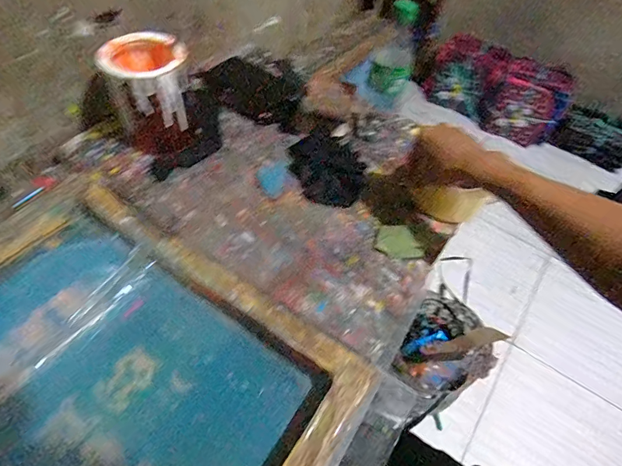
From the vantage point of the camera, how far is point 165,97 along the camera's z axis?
54.4 centimetres

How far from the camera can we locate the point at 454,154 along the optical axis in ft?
1.462

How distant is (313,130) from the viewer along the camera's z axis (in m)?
0.636

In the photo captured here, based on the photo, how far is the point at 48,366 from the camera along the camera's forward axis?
41.2cm

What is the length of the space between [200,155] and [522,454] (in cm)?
99.3

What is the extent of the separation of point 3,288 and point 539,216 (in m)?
0.590

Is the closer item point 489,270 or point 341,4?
point 341,4

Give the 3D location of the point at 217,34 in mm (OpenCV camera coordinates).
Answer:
(-170, -362, 740)

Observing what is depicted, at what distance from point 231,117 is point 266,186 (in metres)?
0.163

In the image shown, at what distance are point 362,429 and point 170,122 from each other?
45.8cm

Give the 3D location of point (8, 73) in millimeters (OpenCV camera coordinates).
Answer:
(-387, -205, 521)

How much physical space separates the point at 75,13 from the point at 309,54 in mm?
564

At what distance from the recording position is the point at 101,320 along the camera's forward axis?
0.448m

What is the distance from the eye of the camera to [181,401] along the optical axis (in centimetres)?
41.3

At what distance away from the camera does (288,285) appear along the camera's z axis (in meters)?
0.499

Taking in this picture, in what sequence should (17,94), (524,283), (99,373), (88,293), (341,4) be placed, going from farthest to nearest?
(524,283)
(341,4)
(17,94)
(88,293)
(99,373)

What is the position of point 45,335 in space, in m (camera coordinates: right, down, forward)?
(-0.284, 0.109, 0.435)

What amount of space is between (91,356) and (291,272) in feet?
0.772

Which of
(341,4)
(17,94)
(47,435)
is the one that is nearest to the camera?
(47,435)

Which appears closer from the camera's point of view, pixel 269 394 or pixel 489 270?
pixel 269 394

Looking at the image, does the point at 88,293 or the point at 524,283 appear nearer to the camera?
the point at 88,293

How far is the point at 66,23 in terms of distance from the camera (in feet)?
1.769

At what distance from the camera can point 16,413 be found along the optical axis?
0.380 meters
